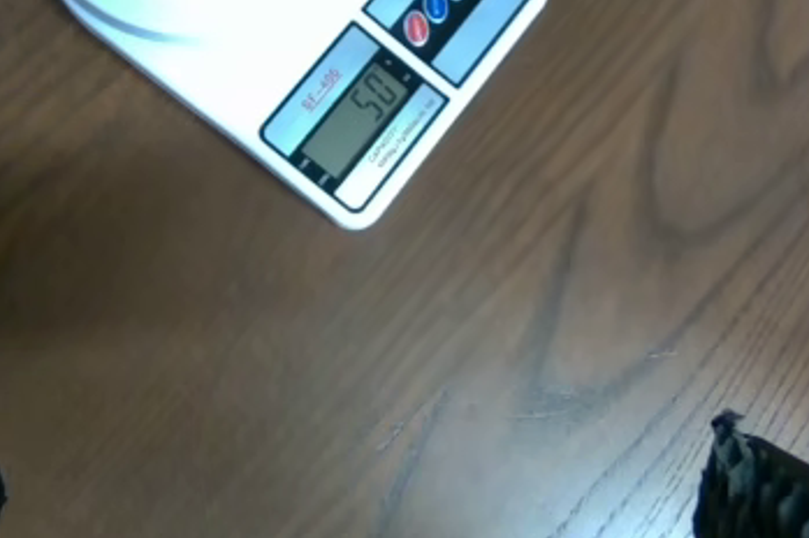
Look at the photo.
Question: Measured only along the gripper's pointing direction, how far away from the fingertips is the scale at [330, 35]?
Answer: 25.9 cm

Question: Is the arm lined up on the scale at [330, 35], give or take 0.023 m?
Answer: Yes

